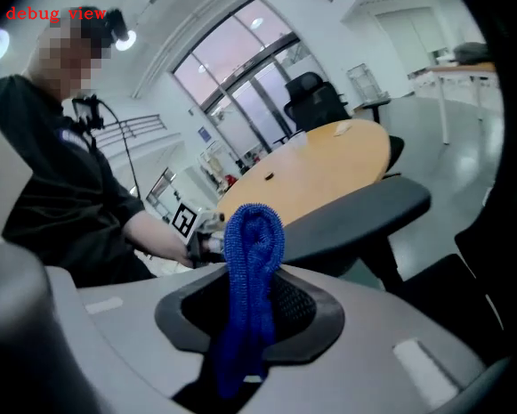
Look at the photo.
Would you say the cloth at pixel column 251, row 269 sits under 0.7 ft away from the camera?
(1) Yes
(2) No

(1)

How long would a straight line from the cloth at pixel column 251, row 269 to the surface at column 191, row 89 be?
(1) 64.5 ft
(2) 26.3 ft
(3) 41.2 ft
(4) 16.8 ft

(4)

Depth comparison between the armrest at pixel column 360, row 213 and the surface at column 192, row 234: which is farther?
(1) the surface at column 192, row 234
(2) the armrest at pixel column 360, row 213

(1)

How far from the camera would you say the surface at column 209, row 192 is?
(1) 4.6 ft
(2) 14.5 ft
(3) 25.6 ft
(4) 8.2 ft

(2)

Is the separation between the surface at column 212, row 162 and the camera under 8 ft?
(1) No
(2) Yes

(1)

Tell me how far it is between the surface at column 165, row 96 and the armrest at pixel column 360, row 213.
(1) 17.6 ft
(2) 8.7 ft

(1)

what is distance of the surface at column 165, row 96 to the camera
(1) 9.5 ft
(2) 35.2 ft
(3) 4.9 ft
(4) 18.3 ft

(1)

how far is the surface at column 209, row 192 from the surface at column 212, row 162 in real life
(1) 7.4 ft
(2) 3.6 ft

(2)

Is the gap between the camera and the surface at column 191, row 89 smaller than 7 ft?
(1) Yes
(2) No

(2)

